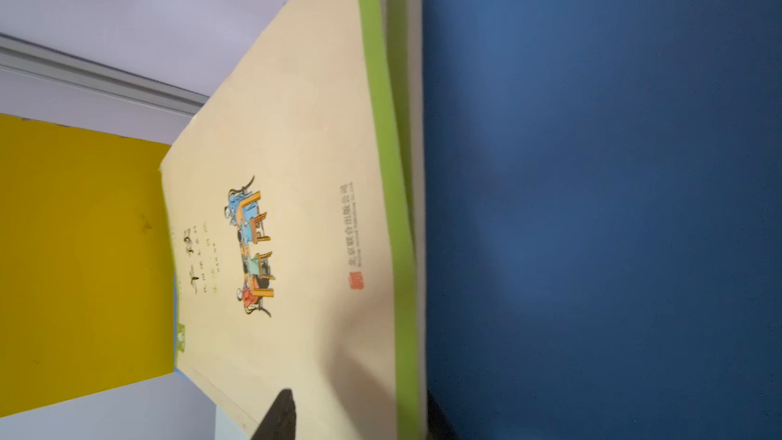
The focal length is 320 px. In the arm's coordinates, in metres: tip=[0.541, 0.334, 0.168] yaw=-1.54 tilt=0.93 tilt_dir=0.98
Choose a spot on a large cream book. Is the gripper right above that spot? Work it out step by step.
Large cream book: pixel (294, 164)
Where the gripper would land: (355, 406)
Gap right in the picture ≈ -0.025 m
Gap up in the picture ≈ 0.072 m
Picture right, in the arm's axes = (cos(yaw), sin(yaw)) = (cos(-1.54), sin(-1.54)) = (0.031, -1.000)
Picture up, in the arm's axes = (-sin(yaw), cos(yaw)) = (1.000, 0.031)
Move = gap right × picture right + gap up × picture up = -0.025 × (0.031, -1.000) + 0.072 × (1.000, 0.031) = (0.071, 0.027) m
Target = tip + move = (0.541, 0.334) + (0.071, 0.027) = (0.612, 0.361) m
Distance to move = √(0.071² + 0.027²) = 0.076 m
Lined up (within 0.02 m)? 0.076 ≥ 0.02, so no
